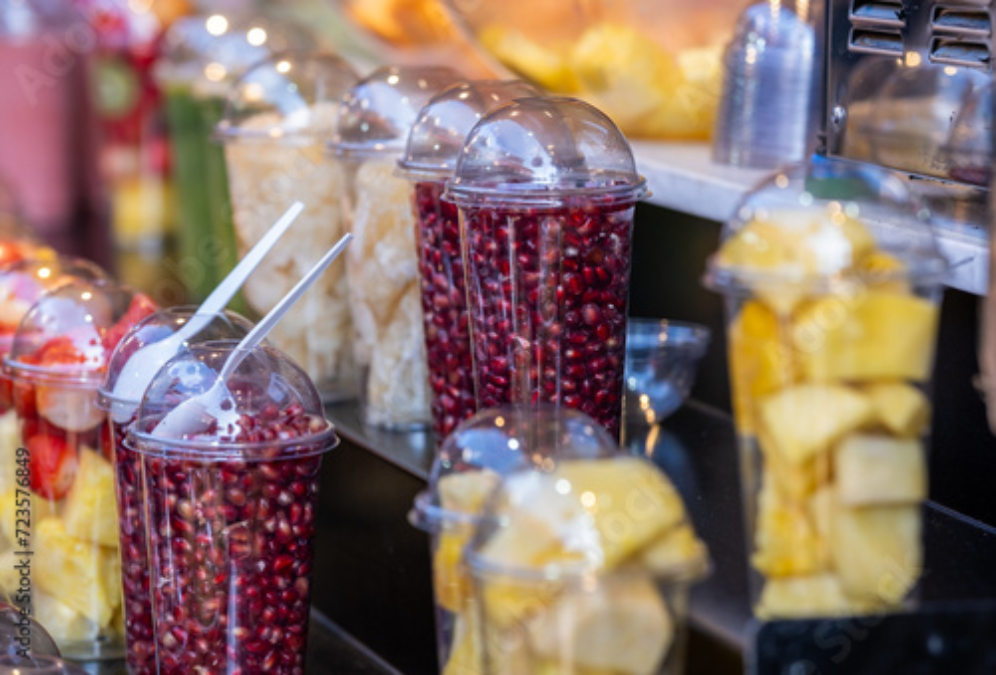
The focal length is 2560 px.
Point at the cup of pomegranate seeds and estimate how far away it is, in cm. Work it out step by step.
Location: (443, 239)
Edge pixels: (439, 443), (455, 84)
Apparent span = sqrt((455 - 439)^2 + (443 - 84)^2) = 359 px
Physical span: about 19.0 cm
Distance = focal length * physical span / apparent span = 2560 * 19.0 / 359 = 135.5 cm
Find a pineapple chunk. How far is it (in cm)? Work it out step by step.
Location: (867, 337)
Edge pixels: (793, 339), (935, 335)
Apparent span = sqrt((935 - 793)^2 + (339 - 335)^2) = 142 px
Physical span: about 5.4 cm
Distance = focal length * physical span / apparent span = 2560 * 5.4 / 142 = 97.4 cm
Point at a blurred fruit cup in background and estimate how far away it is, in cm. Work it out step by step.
Location: (829, 383)
Edge pixels: (825, 160), (833, 614)
Apparent span = sqrt((833 - 825)^2 + (614 - 160)^2) = 454 px
Physical span: about 17.7 cm
Distance = focal length * physical span / apparent span = 2560 * 17.7 / 454 = 99.8 cm
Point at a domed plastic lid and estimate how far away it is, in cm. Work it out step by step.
Location: (825, 231)
Edge pixels: (722, 241), (929, 222)
Apparent span = sqrt((929 - 722)^2 + (241 - 222)^2) = 208 px
Physical span: about 8.1 cm
Distance = focal length * physical span / apparent span = 2560 * 8.1 / 208 = 99.7 cm
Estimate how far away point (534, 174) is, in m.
1.228
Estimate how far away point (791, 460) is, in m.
1.000
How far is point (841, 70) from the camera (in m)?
1.325
